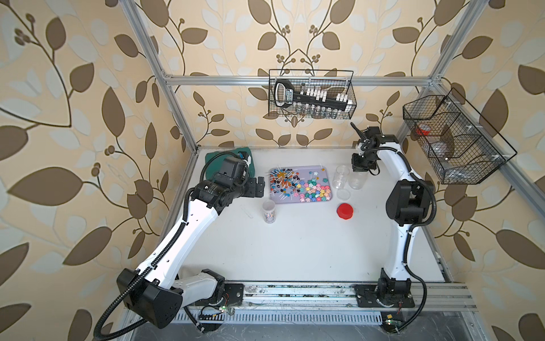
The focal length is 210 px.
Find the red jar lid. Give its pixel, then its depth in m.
(344, 210), 0.960 m
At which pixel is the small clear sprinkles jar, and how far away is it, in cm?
(268, 206), 88.1 cm
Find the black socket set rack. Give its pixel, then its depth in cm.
(310, 103), 87.6 cm
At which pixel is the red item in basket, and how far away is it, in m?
(423, 130), 0.822 m
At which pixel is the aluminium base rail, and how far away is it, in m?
(222, 303), 0.730 m
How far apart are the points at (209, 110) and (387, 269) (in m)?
1.02
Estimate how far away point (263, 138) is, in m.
1.22
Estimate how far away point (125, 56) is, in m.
0.74
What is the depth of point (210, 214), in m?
0.48
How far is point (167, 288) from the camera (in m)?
0.41
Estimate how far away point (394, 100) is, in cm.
102.2
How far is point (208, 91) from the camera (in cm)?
99.8
